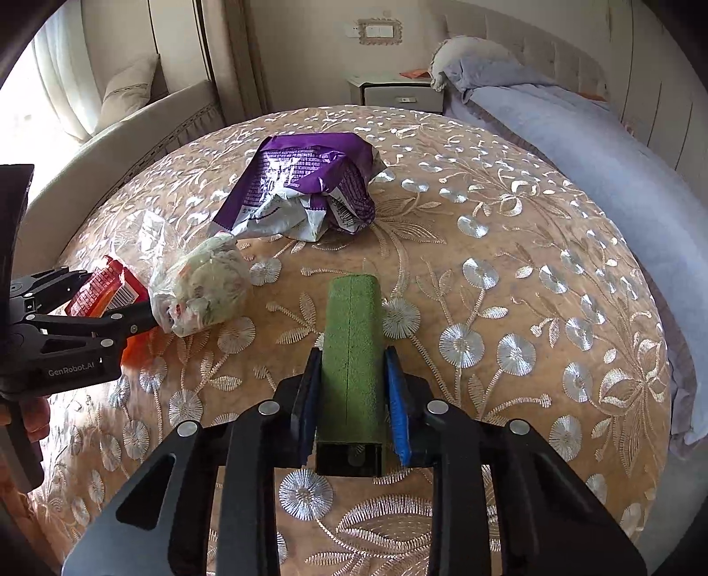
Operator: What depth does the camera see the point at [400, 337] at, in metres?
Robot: 0.137 metres
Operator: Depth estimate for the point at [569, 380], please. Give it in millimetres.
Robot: 108 millimetres
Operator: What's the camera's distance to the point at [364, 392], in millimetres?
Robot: 96 millimetres
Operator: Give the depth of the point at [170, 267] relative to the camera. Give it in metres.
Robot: 0.125 metres
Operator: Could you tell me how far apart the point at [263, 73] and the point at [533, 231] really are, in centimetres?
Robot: 178.2 centimetres
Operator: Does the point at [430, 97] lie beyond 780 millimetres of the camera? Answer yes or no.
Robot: yes
